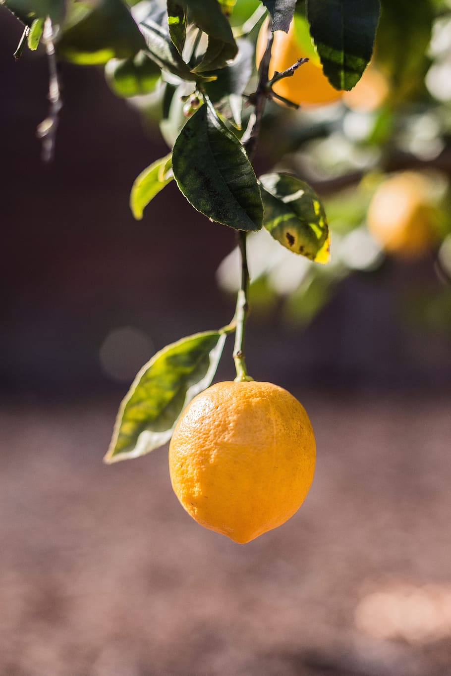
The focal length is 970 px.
Q: real length of the fruit stem @ column 241, row 234? (Unit: cm) A rough figure will do.
A: Roughly 16 centimetres.
Q: Ignore everything else; how wide is the ripe lemon @ column 242, row 457? (Unit: cm) A rough figure will do.
A: Roughly 7 centimetres.
Q: Measure the width of the yellow-spotted leaf @ column 295, row 216 from the image. (Unit: cm) A rough figure will do.
A: Roughly 3 centimetres.
Q: What width must the gripper clear to close on the sunlit leaf @ column 217, row 172? (Unit: cm) A rough figure will do.
A: Roughly 3 centimetres.
